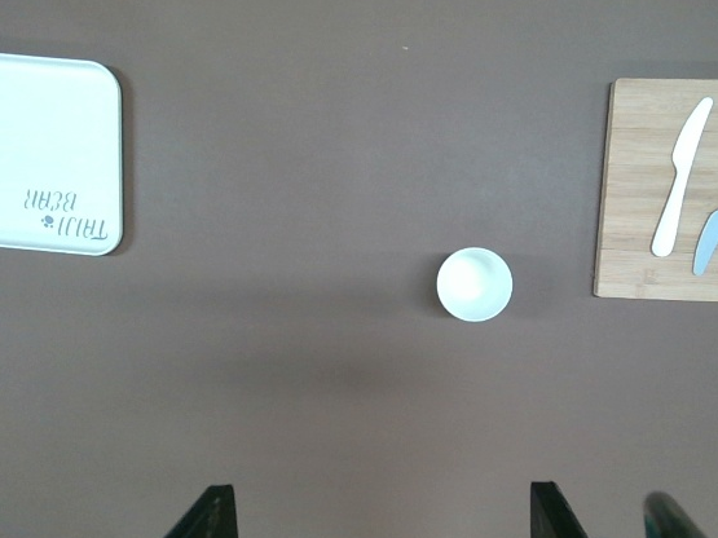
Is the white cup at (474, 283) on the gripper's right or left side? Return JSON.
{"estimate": "right"}
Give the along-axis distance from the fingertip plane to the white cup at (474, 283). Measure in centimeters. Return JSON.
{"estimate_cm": 42.3}
